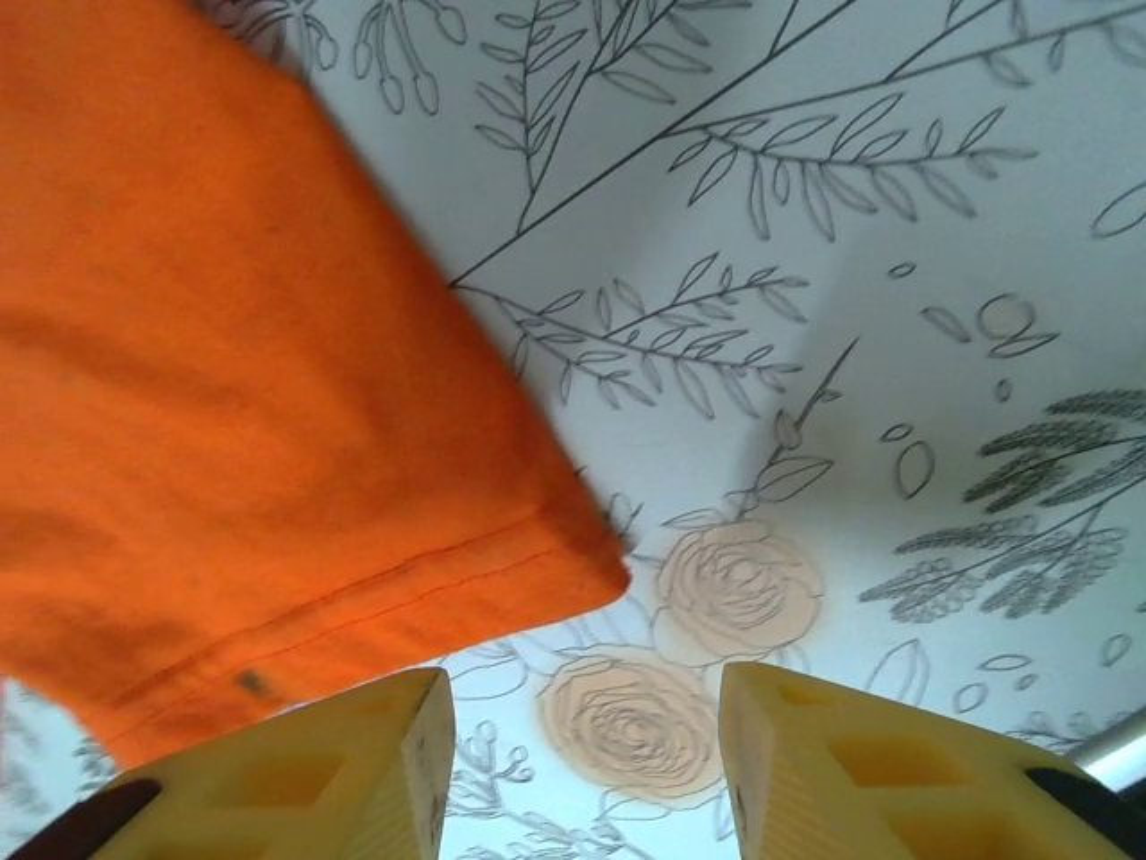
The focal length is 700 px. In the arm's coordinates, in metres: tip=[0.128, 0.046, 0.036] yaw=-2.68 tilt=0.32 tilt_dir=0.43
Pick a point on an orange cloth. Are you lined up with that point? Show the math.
Orange cloth: pixel (283, 488)
Where the gripper would land: (639, 570)
Offset right in the image ≈ -0.069 m
Offset up in the image ≈ 0.007 m
Image right, in the arm's axes = (cos(yaw), sin(yaw)) = (cos(-2.68), sin(-2.68)) = (-0.895, -0.445)
Image up, in the arm's axes = (-sin(yaw), cos(yaw)) = (0.445, -0.895)
Move = offset right * image right + offset up * image up = -0.069 * (-0.895, -0.445) + 0.007 * (0.445, -0.895) = (0.065, 0.024) m
Target = tip + move = (0.128, 0.046) + (0.065, 0.024) = (0.193, 0.070) m
Distance to move = sqrt(0.065^2 + 0.024^2) = 0.069 m
Lined up (within 0.02 m)? 0.069 >= 0.02, so no
